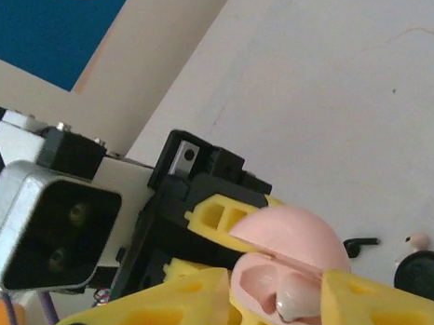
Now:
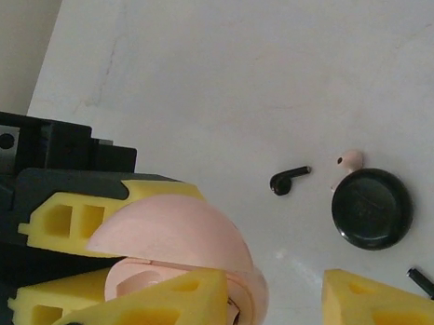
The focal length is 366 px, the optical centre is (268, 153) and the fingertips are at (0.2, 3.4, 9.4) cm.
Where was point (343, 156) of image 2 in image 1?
[411, 236]
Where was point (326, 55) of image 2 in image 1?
[409, 150]
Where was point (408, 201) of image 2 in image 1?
out of view
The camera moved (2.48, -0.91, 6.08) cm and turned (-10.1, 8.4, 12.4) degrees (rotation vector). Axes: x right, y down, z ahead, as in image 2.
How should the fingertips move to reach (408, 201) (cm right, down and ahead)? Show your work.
Same point in image 1: out of view, so can't triangulate
Estimated depth: about 21.2 cm
Right of the camera = (x - centre x) * depth / focal length = (408 - 268) * 21.2 / 366 = 8.1 cm
Down from the camera = (y - centre y) * depth / focal length = (201 - 153) * 21.2 / 366 = 2.8 cm
Offset = (right, down, depth) - fingertips = (8.1, 2.8, 21.2) - (0.2, 3.4, 9.4) = (7.9, -0.6, 11.8) cm
Would the fingertips close on that exact spot? no
